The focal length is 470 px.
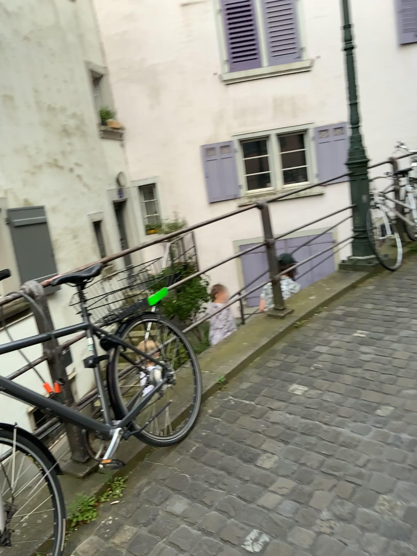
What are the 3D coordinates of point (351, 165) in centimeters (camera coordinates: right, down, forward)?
(137, -107, 447)

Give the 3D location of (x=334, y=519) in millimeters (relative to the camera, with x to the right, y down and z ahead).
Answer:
(488, 947, 1816)

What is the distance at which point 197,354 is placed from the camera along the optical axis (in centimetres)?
328

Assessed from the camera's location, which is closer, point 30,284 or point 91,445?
point 30,284

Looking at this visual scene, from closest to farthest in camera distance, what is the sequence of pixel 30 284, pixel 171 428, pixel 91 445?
pixel 30 284 < pixel 91 445 < pixel 171 428

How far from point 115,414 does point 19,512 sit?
0.58 m

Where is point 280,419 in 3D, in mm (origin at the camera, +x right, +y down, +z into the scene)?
(378, 763, 2486)

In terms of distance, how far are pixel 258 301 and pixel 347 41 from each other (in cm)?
252

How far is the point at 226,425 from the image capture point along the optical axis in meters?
2.50

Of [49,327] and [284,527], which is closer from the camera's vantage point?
[284,527]

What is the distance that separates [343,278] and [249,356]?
5.55 feet

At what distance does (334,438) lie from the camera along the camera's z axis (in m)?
2.26

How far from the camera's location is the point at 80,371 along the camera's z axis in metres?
2.27

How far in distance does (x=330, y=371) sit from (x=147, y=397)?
1.19 meters

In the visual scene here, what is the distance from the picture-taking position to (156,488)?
2123mm

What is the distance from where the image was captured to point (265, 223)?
364 cm

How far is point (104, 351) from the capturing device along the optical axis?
7.38ft

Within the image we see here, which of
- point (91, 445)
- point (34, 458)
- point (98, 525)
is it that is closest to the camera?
point (34, 458)

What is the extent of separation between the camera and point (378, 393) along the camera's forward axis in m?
2.58

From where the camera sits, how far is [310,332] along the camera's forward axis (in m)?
3.47

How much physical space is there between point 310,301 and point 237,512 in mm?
2323

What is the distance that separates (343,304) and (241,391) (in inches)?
59.0
